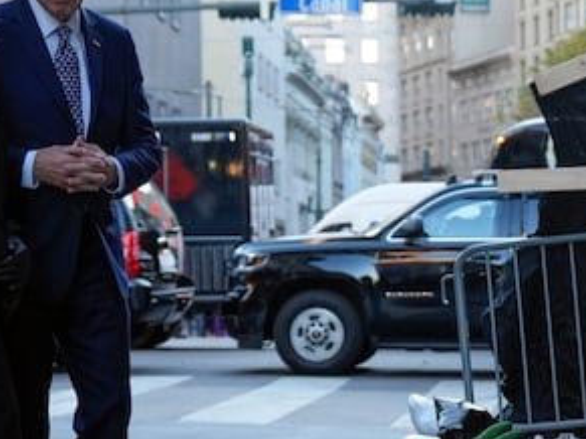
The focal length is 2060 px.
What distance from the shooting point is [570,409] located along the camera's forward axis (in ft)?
28.6

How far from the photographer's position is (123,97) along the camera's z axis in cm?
589

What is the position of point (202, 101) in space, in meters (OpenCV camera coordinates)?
(-2.50, -3.26, 57.41)

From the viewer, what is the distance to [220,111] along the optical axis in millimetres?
64635

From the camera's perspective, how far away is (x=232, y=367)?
67.3ft

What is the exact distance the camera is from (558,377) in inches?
345

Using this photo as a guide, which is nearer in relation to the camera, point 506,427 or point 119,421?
point 119,421

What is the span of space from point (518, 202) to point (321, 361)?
91.1 inches

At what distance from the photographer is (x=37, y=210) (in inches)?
220

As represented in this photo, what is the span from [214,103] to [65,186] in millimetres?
56679

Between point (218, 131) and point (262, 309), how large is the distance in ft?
41.7

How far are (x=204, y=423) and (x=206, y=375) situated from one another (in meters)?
5.57

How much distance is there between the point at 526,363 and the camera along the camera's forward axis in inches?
346

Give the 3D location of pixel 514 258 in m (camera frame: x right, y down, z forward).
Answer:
(0.95, 0.17, 8.85)

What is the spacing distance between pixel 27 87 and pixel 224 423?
314 inches

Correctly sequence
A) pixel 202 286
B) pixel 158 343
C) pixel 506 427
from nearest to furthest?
pixel 506 427, pixel 158 343, pixel 202 286

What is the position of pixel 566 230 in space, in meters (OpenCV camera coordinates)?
(1.17, 0.05, 8.78)

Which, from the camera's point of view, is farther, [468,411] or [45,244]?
[468,411]

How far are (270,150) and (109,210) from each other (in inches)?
1157

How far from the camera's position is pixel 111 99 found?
585cm

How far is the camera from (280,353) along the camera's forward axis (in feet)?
62.2

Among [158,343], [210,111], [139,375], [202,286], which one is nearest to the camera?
[139,375]

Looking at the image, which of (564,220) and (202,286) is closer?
(564,220)
